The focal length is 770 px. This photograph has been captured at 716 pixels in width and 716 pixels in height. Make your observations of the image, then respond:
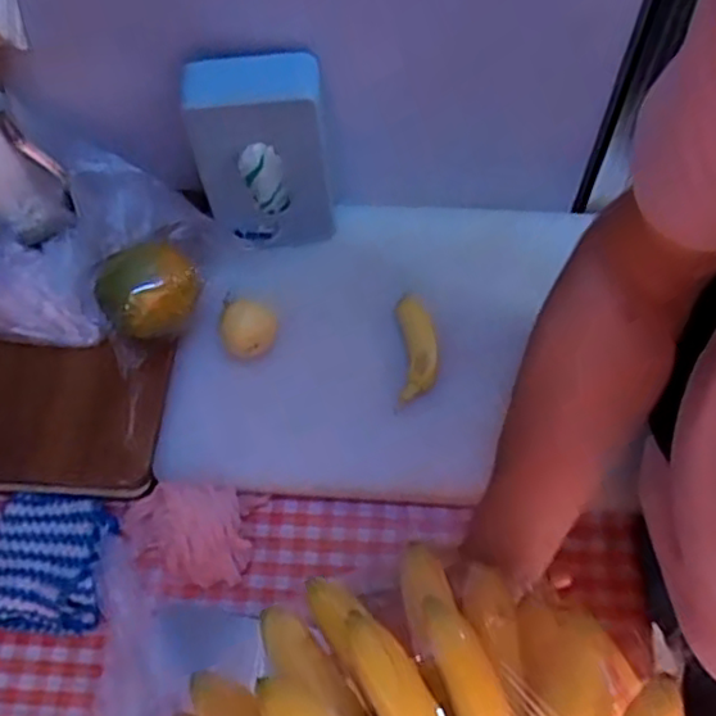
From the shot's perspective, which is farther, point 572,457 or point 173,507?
point 173,507

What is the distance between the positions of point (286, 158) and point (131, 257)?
0.539 feet

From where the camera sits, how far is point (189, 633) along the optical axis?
62.8 cm

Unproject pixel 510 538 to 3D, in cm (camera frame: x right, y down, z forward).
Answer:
(9.0, 10.6, 45.1)

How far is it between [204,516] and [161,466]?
0.059 m

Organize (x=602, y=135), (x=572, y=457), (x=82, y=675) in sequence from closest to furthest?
1. (x=572, y=457)
2. (x=82, y=675)
3. (x=602, y=135)

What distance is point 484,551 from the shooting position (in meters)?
0.446

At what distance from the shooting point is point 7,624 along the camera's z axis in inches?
24.55

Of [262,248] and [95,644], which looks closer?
[95,644]

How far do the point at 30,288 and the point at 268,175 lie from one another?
238mm

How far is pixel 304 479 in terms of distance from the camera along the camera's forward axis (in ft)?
2.243

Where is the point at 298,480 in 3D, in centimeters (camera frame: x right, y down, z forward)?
(-5.3, 10.9, 68.2)

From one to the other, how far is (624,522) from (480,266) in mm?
275

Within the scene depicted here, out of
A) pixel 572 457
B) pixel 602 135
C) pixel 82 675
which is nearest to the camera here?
pixel 572 457

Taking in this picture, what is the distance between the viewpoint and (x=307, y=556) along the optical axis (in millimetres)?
654

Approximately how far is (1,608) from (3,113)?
41.1 centimetres

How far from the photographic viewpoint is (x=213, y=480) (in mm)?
667

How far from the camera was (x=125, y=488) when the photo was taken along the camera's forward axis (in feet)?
2.163

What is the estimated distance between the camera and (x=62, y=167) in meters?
0.694

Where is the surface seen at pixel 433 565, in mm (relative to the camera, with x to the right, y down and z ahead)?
(38, 106, 392)

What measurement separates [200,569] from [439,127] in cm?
46.9

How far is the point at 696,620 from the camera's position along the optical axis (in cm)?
54.6

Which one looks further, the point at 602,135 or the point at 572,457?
the point at 602,135
